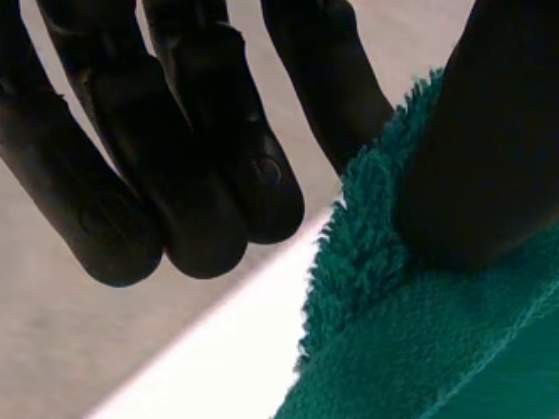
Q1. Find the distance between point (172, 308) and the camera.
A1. Depth: 26.1 inches.

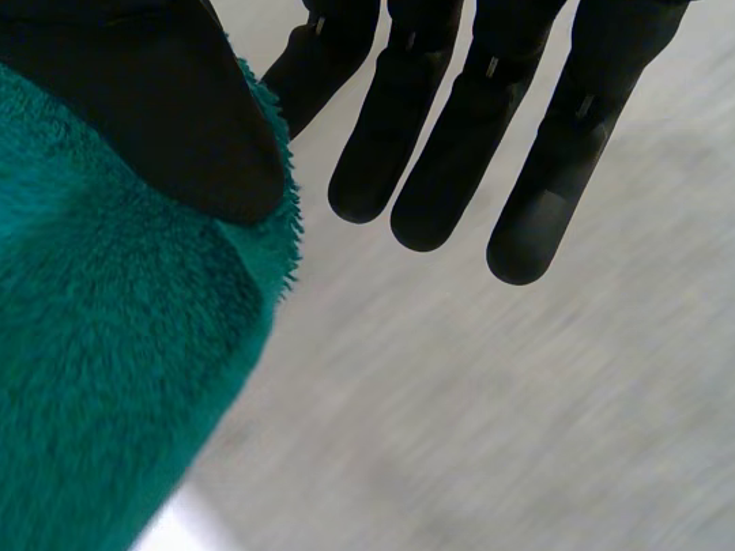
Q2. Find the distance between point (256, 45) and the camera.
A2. Depth: 21.7 inches.

